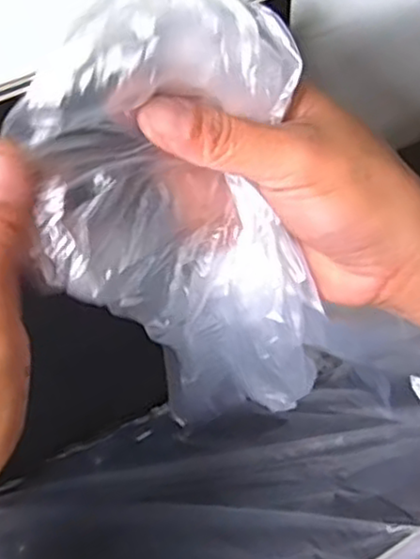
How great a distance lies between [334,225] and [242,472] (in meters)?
0.152

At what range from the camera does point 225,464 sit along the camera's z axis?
0.353 m

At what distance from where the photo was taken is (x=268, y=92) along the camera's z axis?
229mm

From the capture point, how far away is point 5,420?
0.210m

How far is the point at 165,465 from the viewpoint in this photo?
0.389 meters

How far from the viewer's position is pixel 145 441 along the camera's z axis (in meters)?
0.477

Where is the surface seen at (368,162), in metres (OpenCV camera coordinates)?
(0.053, -0.039, 0.232)

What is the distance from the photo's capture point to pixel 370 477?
281mm

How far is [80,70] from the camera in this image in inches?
7.58

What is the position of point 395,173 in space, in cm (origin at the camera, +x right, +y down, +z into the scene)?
(6.2, -3.6, 23.6)

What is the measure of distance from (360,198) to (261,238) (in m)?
0.036

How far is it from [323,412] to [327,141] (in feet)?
0.538

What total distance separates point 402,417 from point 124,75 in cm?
19.6

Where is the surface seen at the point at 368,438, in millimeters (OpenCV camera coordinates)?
(67, 66, 314)

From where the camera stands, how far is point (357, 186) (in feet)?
0.750

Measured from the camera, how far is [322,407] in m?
0.356
